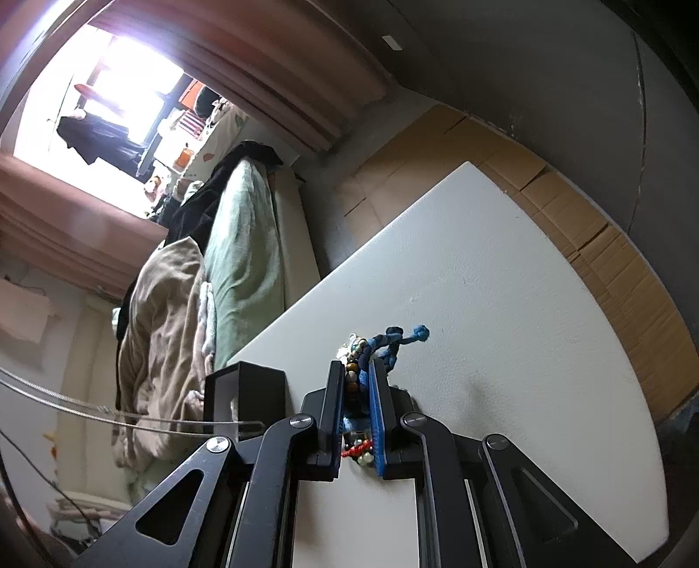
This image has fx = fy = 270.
Depth to the table located at (502, 327), please. No need to be exact.
=> Approximately 0.16 m
Next: pixel (257, 109) or pixel (369, 276), which is closer to the camera?
=> Pixel (369, 276)
From where this photo was taken, how far away is pixel (338, 413)? No need to be exact.
=> Approximately 0.08 m
